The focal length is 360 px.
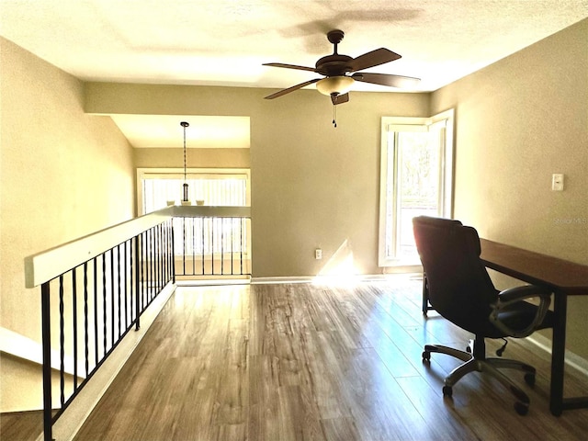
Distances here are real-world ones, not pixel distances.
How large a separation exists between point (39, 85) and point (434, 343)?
162 inches

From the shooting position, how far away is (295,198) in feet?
14.7

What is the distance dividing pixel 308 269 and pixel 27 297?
2885 mm

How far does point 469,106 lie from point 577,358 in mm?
2525

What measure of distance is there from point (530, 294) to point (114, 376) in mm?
2498

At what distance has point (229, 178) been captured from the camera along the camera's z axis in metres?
6.19

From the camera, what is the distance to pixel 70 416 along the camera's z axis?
1.81 meters

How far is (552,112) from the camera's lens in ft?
8.84

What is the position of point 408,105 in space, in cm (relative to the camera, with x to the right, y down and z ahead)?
(146, -147, 461)

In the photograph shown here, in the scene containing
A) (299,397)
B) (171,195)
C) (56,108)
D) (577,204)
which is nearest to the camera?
(299,397)

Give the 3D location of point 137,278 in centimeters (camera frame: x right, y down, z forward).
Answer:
(-126, 47, 290)

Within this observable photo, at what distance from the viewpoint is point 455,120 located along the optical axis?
13.3 ft

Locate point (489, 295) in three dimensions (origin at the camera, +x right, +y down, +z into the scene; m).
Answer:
(1.06, 0.41, 1.96)

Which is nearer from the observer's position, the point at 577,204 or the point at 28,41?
the point at 577,204

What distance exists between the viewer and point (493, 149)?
3.39 m

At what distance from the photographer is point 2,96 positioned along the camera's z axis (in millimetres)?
2861

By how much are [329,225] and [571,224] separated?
252 centimetres

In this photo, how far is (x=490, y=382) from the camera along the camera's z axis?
7.45 feet

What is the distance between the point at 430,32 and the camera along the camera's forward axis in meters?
2.76

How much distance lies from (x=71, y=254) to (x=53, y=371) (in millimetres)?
2541

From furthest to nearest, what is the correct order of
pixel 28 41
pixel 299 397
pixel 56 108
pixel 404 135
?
pixel 404 135
pixel 56 108
pixel 28 41
pixel 299 397

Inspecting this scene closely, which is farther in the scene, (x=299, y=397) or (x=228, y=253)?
(x=228, y=253)

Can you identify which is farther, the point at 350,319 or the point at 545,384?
the point at 350,319
